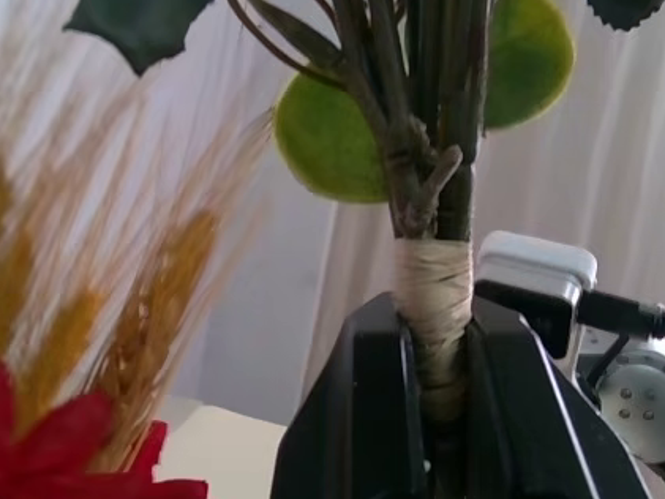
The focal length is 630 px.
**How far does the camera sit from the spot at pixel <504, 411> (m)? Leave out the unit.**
0.066

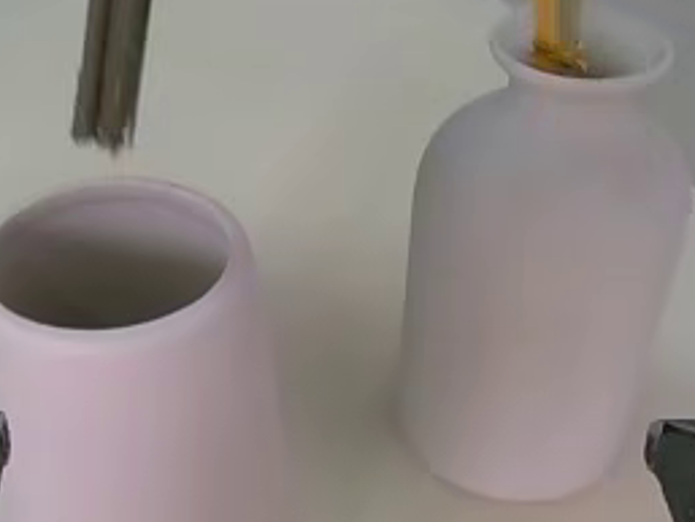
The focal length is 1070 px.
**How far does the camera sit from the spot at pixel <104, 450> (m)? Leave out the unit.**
0.202

